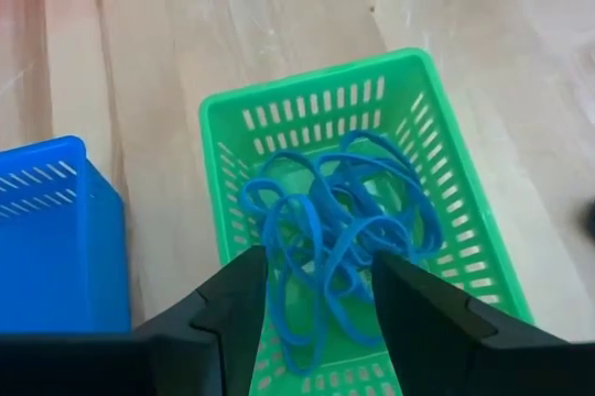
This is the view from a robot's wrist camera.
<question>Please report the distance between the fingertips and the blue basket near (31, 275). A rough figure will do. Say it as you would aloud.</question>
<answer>twenty centimetres</answer>
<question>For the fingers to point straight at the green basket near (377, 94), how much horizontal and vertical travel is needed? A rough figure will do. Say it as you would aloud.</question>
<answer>three centimetres right and four centimetres up</answer>
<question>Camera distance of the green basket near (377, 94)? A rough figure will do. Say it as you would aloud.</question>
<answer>nineteen centimetres</answer>
